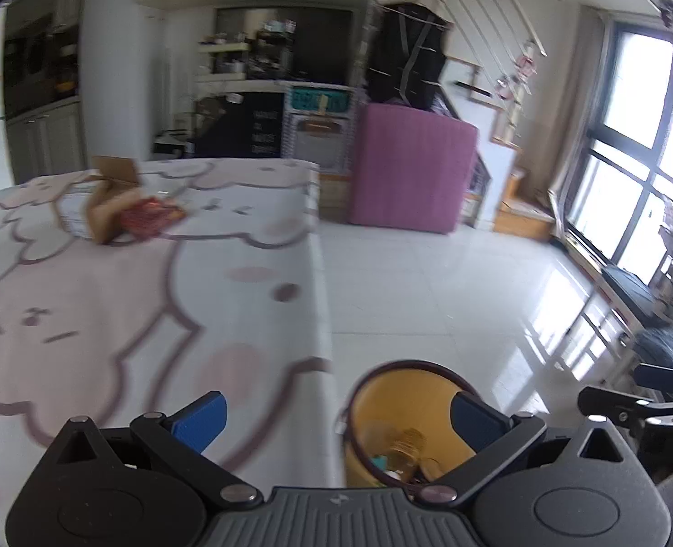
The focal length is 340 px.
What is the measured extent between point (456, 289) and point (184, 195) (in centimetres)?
149.2

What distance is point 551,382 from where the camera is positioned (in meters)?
1.22

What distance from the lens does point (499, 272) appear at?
190.7cm

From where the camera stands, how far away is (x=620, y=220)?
1.84 m

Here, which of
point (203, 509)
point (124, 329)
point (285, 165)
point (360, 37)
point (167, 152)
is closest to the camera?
point (203, 509)

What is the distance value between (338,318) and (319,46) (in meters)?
1.87

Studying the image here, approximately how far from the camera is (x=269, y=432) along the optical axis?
7.37 inches

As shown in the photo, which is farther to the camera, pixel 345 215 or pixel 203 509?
pixel 345 215

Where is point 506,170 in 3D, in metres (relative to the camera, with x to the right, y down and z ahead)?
(1.192, -0.765, 2.119)

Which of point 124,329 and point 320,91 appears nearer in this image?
point 124,329

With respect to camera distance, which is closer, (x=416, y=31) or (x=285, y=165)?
(x=285, y=165)

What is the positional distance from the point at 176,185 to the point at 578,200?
9.692 ft

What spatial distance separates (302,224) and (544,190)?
2.86 metres

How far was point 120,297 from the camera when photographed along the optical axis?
274mm

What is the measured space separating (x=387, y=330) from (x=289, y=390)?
1194 millimetres

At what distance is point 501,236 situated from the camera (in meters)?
2.35

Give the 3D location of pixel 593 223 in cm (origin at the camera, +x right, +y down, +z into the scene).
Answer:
(204.5, -47.2, 213.2)

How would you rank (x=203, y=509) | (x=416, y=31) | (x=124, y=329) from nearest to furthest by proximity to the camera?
(x=203, y=509)
(x=124, y=329)
(x=416, y=31)

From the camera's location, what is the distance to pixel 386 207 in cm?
202.1

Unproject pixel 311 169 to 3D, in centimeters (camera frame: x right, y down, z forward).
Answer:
(-4.5, -18.9, 59.7)

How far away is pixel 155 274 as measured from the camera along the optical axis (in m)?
0.31

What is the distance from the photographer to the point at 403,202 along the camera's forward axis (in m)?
2.01

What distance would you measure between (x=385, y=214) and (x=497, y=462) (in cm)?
203.7
